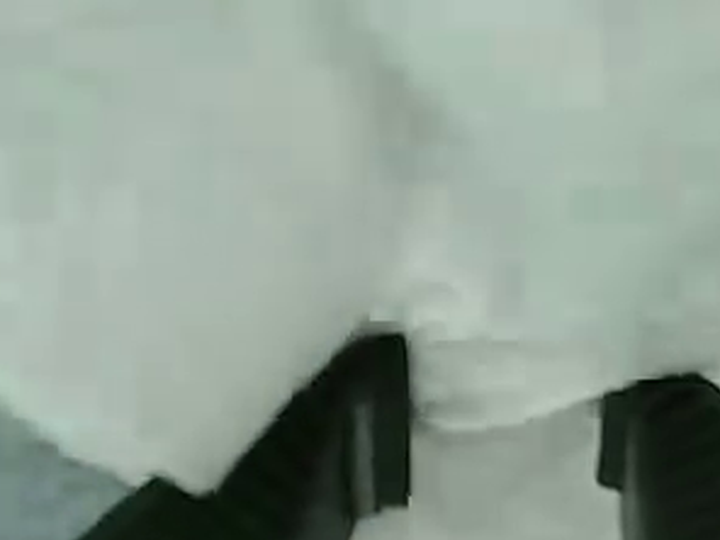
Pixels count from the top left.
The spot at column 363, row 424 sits 15 cm from the camera.
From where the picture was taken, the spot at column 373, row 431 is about 15 cm away.
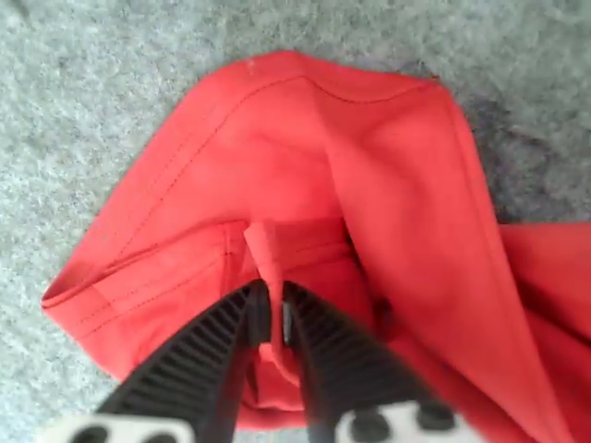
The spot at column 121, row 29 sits 15 cm from the camera.
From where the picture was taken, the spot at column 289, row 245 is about 15 cm away.
